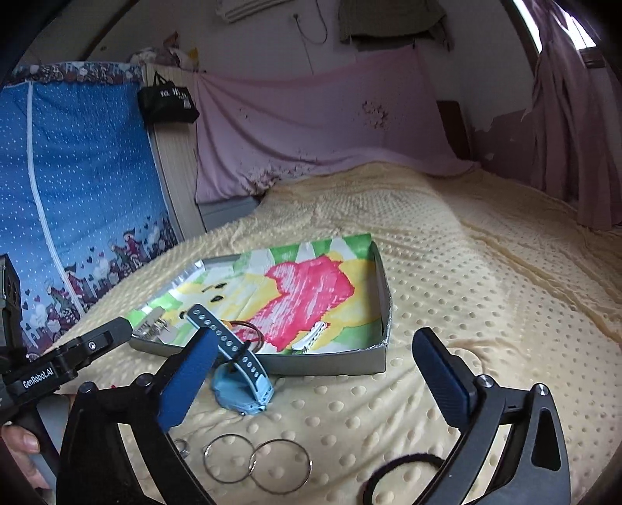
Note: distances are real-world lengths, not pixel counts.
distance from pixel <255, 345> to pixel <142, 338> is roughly 15 cm
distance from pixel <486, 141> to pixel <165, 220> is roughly 198 cm
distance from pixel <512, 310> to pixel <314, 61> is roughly 190 cm
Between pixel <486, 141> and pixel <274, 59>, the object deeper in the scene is pixel <274, 59>.
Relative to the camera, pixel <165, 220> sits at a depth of 112 cm.
